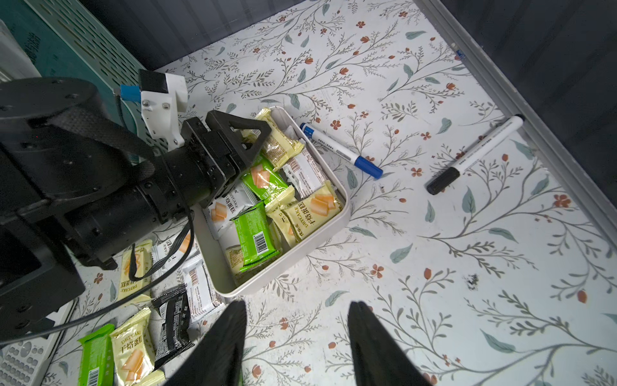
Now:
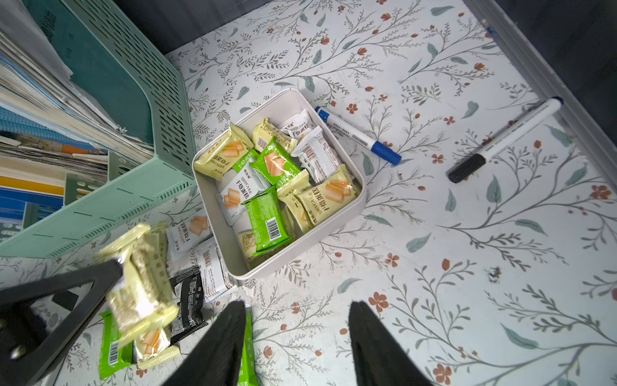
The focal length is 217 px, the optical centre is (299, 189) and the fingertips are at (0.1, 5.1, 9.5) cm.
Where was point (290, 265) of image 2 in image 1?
[278, 280]
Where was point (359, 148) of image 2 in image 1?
[343, 162]
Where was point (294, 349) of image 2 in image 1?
[283, 366]
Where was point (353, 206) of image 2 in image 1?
[339, 218]
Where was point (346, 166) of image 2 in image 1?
[330, 180]
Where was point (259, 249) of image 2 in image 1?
[246, 264]
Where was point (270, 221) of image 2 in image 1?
[258, 235]
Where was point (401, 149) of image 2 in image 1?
[382, 163]
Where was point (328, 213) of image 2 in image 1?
[314, 226]
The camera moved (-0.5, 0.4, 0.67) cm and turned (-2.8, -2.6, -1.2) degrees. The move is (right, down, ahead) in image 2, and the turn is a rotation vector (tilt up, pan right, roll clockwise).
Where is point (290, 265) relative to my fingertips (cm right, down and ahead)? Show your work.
Same point in image 1: (278, 280)
Lens distortion: small
With the camera's turn undone = (278, 280) rotated by (2.8, 2.6, 1.2) degrees = (286, 267)
Parallax in x = 286 - 290 = -4 px, too small to triangulate
Estimated depth ≈ 28.6 cm
Right of the camera ≈ -1.1 cm
Down from the camera ≈ 9.4 cm
From the fingertips = (right, down, depth) - fingertips = (-1.1, 9.4, 28.6) - (0.1, 5.1, 9.5) = (-1.2, 4.3, 19.1) cm
Between the fingers? no
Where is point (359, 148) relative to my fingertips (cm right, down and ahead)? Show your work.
Same point in image 1: (343, 162)
Lens distortion: small
With the camera's turn undone = (343, 162) rotated by (2.8, 2.6, 1.2) degrees = (354, 152)
Parallax in x = 354 - 359 = -5 px, too small to triangulate
Estimated depth ≈ 31.0 cm
Right of the camera ≈ 8.6 cm
Down from the camera ≈ -5.4 cm
From the fingertips = (right, down, depth) - fingertips = (8.6, -5.4, 31.0) - (0.1, 5.1, 9.5) = (8.5, -10.5, 21.5) cm
Between the fingers? no
